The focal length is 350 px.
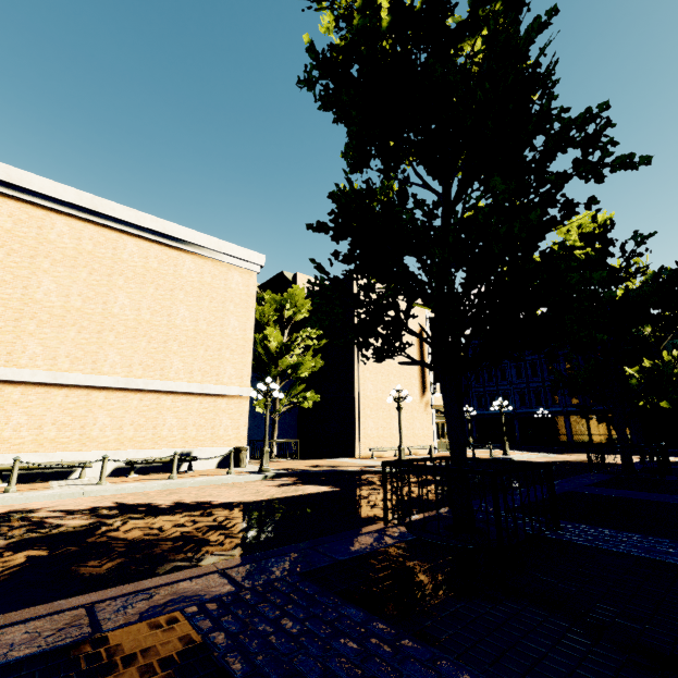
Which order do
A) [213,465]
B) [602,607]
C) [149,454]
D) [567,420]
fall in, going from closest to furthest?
1. [602,607]
2. [149,454]
3. [213,465]
4. [567,420]

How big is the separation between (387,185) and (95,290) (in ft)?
38.3

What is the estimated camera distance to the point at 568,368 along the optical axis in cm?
3580

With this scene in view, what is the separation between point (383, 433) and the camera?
71.8 ft

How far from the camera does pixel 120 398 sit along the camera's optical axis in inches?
514

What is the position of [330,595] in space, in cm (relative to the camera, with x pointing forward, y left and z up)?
(340, 9, -252)

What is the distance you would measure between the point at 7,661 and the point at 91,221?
49.2ft

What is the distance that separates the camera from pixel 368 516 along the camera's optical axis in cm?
714

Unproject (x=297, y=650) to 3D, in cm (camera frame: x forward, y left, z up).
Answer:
(256, 31, -229)

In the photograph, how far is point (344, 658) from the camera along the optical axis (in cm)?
246

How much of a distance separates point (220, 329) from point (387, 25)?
12911 millimetres

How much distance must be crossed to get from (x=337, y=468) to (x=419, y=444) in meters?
10.8

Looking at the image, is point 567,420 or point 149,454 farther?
point 567,420

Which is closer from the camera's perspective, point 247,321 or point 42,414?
point 42,414

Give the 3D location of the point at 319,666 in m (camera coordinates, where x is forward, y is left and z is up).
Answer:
(2.38, 0.14, -2.25)

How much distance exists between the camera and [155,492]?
9.82 meters

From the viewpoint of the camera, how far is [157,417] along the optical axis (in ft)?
45.1

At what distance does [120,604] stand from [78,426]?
11.4m

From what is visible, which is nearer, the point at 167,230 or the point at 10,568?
the point at 10,568

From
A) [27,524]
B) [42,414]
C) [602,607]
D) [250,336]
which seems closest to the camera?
[602,607]

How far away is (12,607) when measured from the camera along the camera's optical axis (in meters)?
3.44

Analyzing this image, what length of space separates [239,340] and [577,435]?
34.5 m

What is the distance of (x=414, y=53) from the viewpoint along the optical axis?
6.10 meters
